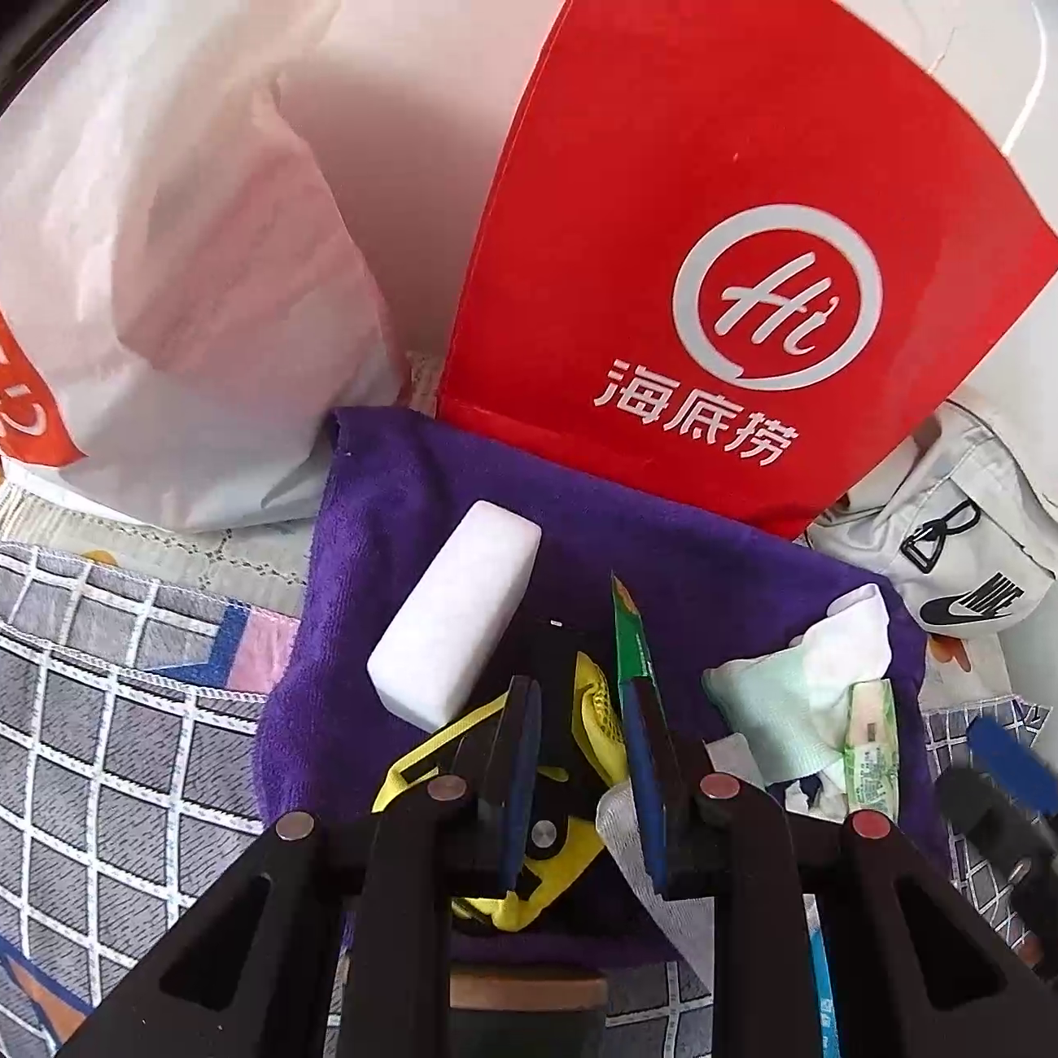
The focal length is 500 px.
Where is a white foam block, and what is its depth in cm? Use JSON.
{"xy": [436, 644], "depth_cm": 15.7}
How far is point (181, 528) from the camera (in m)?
0.163
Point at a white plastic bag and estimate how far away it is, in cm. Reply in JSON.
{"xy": [247, 295], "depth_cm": 10.7}
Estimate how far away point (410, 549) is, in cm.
20.1
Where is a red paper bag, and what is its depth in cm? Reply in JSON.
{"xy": [749, 247], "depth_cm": 14.4}
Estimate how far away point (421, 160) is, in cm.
18.7
